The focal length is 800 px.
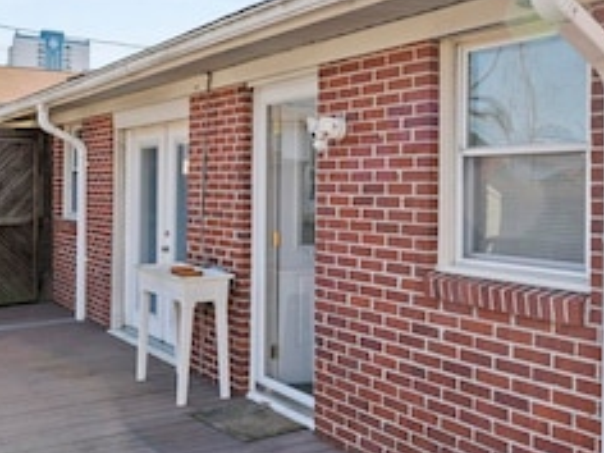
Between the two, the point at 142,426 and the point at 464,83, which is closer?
the point at 464,83

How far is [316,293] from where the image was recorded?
4.73 m

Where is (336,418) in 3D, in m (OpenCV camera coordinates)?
(0.20, 1.08, 4.48)

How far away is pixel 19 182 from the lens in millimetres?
9720

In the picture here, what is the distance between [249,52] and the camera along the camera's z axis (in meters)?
5.09

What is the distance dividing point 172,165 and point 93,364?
1.78m

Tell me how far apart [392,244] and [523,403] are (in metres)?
1.11

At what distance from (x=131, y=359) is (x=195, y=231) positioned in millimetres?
1347

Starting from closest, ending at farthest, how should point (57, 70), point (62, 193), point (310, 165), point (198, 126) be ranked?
1. point (310, 165)
2. point (198, 126)
3. point (62, 193)
4. point (57, 70)

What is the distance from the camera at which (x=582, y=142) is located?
10.6ft

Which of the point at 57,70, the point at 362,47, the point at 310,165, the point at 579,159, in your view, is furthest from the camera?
the point at 57,70

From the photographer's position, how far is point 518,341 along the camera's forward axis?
3335mm

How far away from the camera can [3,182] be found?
9.60 meters

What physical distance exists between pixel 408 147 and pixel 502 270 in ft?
2.62

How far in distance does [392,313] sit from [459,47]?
4.46ft

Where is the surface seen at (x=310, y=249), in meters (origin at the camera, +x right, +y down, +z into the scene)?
(0.06, 0.15, 5.24)

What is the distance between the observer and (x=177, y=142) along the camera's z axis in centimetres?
678

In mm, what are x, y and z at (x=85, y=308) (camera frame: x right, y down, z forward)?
(-2325, 886, 8639)

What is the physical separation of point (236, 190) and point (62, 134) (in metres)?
3.77

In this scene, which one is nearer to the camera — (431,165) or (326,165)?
(431,165)

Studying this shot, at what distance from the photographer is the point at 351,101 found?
4.38 meters

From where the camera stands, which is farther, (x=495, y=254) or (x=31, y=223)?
(x=31, y=223)

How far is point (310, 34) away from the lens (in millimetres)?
4459
